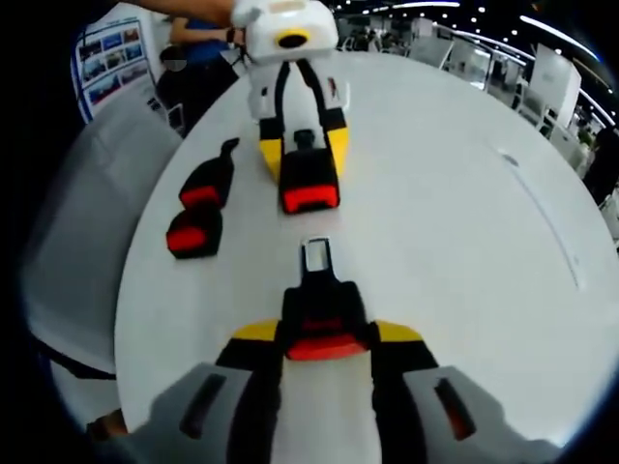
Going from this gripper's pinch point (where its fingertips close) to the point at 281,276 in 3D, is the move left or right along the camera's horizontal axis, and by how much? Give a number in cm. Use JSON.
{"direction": "left", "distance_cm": 3.2}

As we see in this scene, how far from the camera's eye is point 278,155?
0.186 metres

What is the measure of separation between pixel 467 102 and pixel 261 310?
2.405 feet

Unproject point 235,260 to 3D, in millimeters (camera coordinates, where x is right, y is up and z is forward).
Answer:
(-71, -22, 163)

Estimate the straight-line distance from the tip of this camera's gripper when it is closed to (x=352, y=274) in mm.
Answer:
46

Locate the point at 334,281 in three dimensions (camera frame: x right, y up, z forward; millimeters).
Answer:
(10, -30, 131)

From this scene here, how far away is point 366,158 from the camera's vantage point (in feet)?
0.747

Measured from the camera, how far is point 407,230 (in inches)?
6.58

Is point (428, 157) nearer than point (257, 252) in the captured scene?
No

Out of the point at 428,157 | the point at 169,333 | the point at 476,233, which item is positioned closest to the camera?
the point at 169,333

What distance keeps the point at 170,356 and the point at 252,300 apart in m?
0.096

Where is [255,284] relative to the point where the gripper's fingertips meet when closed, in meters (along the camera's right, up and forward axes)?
(-0.053, 0.023, 0.025)

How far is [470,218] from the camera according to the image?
6.65 inches

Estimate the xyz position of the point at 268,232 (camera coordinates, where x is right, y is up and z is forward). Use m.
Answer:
(-0.045, 0.002, 0.177)

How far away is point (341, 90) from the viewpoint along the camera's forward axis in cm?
16.3

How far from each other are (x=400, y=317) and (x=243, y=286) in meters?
0.121

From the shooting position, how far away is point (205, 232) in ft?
0.501

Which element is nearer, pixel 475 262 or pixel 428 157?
pixel 475 262

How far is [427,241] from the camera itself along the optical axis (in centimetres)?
16.0

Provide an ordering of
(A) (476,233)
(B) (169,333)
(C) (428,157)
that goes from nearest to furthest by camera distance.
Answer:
(B) (169,333) → (A) (476,233) → (C) (428,157)

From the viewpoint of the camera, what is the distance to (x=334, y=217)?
18.0cm

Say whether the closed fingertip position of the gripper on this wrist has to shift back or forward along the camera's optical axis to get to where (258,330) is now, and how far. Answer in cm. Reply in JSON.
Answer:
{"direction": "back", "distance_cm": 3.4}

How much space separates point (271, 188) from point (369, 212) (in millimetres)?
105

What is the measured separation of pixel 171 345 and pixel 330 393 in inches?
5.27

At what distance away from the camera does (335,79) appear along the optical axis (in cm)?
15.7

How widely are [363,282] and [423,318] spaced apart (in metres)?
0.053
